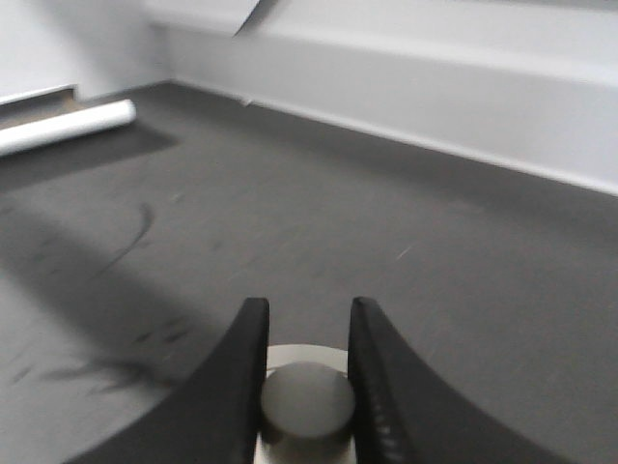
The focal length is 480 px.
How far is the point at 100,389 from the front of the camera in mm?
349

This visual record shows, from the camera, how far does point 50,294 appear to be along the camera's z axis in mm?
440

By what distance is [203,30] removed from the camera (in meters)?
0.96

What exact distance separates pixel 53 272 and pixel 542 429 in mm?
442

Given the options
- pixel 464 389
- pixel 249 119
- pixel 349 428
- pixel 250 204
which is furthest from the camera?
pixel 249 119

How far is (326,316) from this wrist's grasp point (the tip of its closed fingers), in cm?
30.3

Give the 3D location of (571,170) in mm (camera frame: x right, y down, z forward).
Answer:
(348, -64, 646)

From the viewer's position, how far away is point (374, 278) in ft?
1.53

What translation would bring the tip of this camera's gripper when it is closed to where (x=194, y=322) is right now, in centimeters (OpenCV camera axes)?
(-10.1, 6.0, 28.9)

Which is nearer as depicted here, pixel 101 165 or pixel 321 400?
pixel 321 400

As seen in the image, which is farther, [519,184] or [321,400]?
[519,184]

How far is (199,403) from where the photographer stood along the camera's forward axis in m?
0.07

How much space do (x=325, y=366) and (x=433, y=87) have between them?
0.67 m

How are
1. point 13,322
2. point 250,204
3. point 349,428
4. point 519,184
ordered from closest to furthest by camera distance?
point 349,428 < point 13,322 < point 250,204 < point 519,184

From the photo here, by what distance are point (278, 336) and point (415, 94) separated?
48.8 cm

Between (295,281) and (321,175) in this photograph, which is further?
(321,175)

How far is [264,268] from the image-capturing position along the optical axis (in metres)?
0.48

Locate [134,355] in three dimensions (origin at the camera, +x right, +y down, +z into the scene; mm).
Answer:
(-139, 108, 377)

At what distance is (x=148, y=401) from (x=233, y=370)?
29.5cm

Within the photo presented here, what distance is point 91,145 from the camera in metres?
0.75

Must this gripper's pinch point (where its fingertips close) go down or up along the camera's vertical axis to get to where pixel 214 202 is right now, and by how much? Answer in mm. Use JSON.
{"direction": "up", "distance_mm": 50}

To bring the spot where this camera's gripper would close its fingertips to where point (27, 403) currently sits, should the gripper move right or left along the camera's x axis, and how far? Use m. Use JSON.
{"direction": "left", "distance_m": 0.200}

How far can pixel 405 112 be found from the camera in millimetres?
765

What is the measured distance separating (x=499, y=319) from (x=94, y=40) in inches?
35.87

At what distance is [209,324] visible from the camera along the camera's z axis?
40.8 cm

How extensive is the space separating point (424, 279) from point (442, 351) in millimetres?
93

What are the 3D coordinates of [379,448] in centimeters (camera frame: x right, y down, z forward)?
(1.2, 4.1, 8.5)
